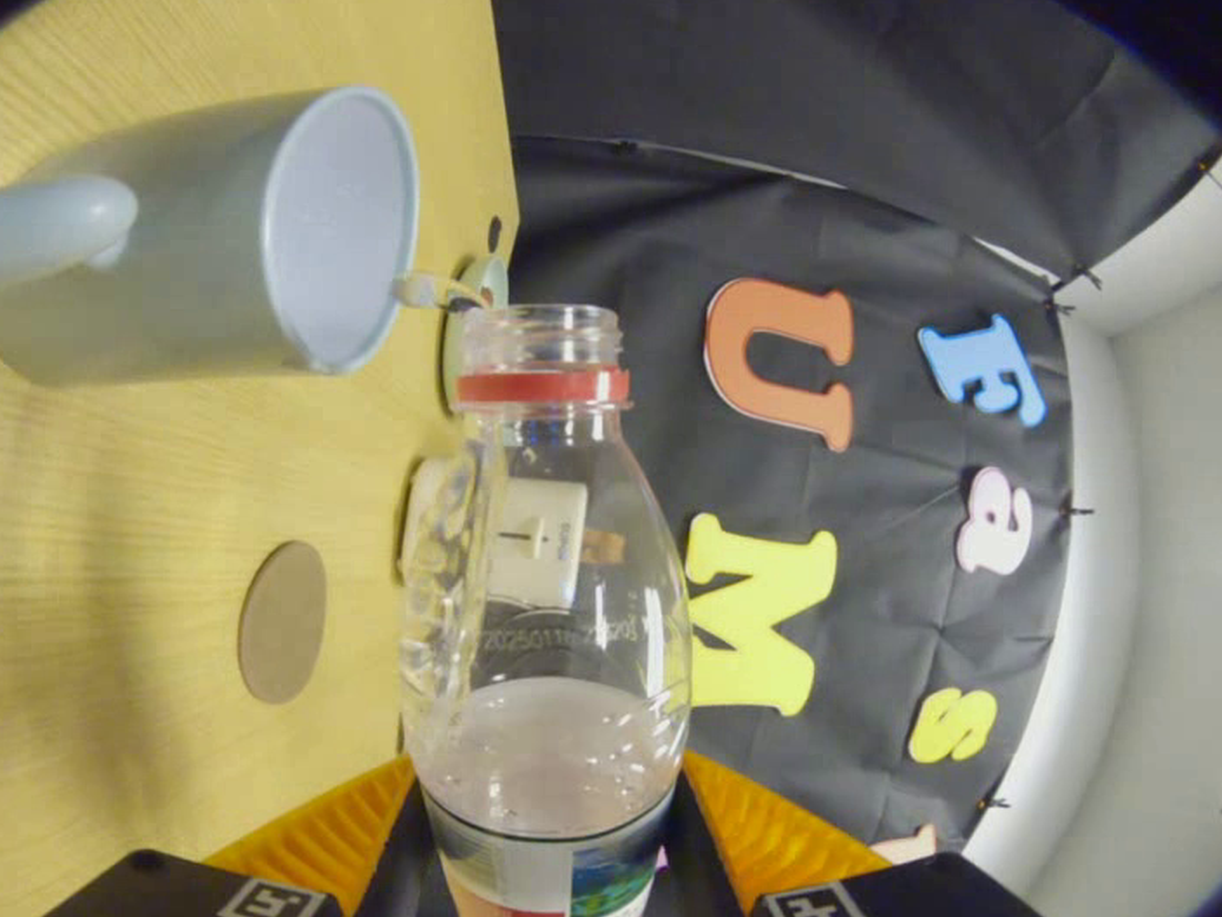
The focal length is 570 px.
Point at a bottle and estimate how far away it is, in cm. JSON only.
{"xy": [547, 638], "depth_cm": 9.6}
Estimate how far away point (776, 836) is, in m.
0.09
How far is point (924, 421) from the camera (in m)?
0.91
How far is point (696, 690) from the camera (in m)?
0.86
